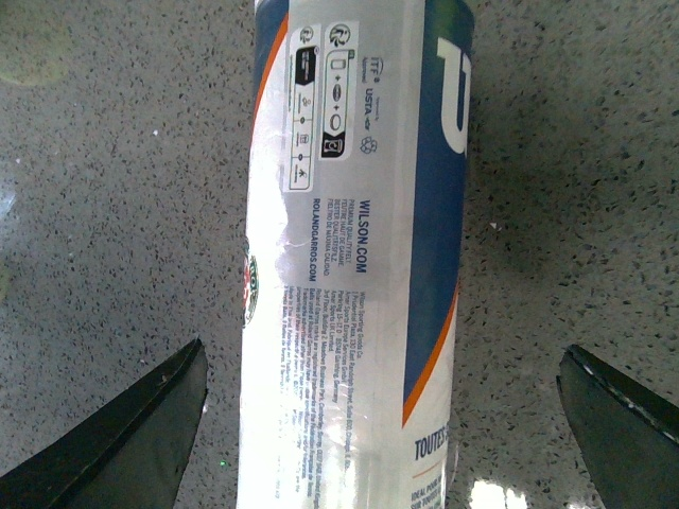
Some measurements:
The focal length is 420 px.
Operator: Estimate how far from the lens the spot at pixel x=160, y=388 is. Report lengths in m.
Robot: 0.079m.
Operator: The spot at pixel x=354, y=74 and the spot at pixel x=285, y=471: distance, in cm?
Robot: 11.4cm.
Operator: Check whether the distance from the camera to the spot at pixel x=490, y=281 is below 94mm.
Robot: No.
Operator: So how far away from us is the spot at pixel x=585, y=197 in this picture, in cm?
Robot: 15.6cm.
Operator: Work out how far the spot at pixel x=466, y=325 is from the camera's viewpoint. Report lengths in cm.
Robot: 17.2cm.
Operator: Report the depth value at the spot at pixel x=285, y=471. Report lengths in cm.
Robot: 12.3cm.
